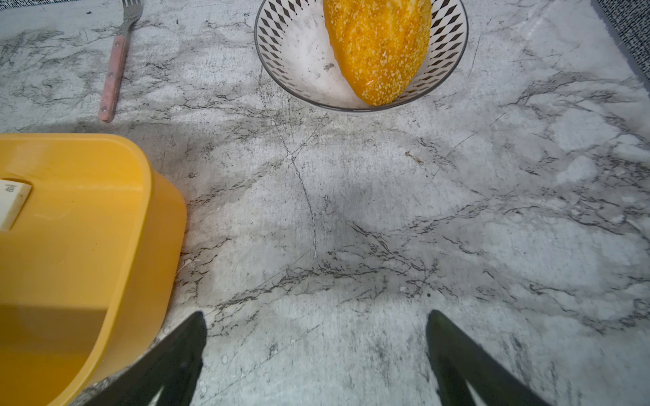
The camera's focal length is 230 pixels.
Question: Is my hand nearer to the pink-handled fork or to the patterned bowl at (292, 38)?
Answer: patterned bowl

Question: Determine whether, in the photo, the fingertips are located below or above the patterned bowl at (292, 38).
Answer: below

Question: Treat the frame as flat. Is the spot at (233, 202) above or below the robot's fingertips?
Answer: above

